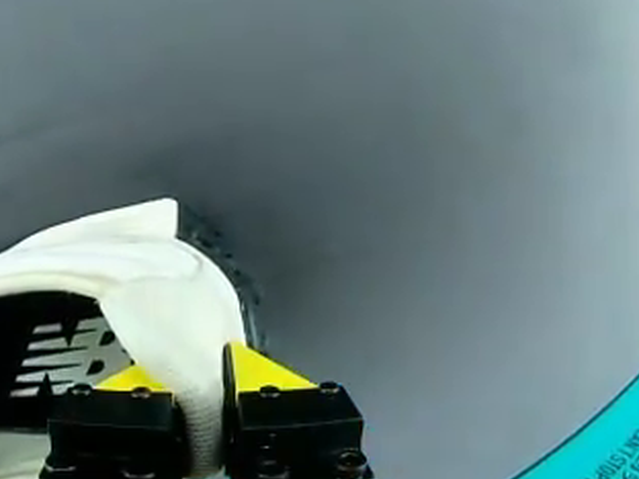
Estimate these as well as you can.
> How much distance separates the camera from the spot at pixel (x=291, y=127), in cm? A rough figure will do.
21 cm
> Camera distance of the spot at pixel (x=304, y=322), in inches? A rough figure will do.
8 in
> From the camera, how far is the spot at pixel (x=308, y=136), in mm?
212 mm
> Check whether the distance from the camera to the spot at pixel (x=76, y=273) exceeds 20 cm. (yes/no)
No
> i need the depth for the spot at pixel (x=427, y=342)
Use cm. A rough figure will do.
24 cm
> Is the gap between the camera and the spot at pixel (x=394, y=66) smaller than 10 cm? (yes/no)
No
